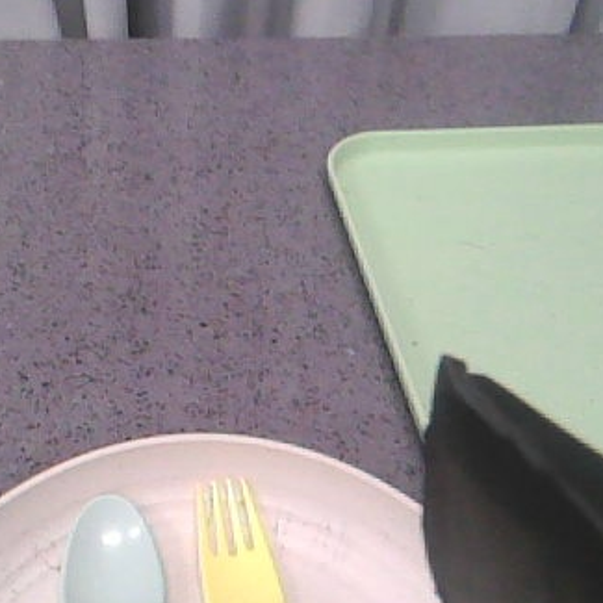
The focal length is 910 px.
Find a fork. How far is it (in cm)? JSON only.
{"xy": [242, 579], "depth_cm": 29.5}
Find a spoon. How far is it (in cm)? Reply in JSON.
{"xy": [114, 581], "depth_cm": 29.0}
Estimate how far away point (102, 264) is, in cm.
42.2
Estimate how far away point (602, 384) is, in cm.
36.8
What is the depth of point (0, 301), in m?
0.401
